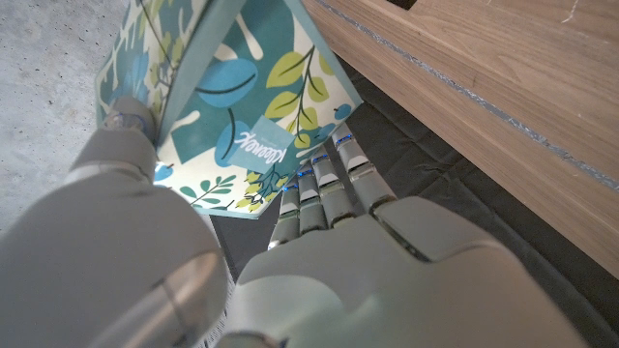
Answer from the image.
Q: distance camera the spot at pixel [515, 48]
A: 21.6 centimetres
Q: If you measured straight from the spot at pixel [501, 84] to the spot at pixel [561, 60] with a ruler, what would you get?
A: 7.8 centimetres
Q: What's the depth of the spot at pixel [380, 129] in this frame?
A: 66.2 centimetres
Q: What's the distance from my viewpoint to the spot at pixel [381, 121]?
A: 66.5 centimetres
Q: Is the spot at pixel [358, 86] nearer to the camera than the spot at pixel [561, 60], or the other way round?
A: the spot at pixel [561, 60]
Q: Can you measure the spot at pixel [445, 115] to the spot at pixel [358, 86]?
A: 34.1 centimetres
Q: what depth is the spot at pixel [501, 84] at
A: 26.4 centimetres
